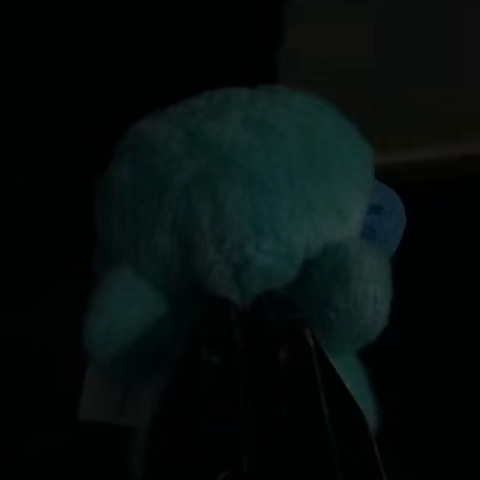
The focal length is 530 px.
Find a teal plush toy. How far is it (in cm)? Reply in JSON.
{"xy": [235, 194], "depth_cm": 10.6}
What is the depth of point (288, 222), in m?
0.11
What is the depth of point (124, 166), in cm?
12.3
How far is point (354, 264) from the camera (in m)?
0.10
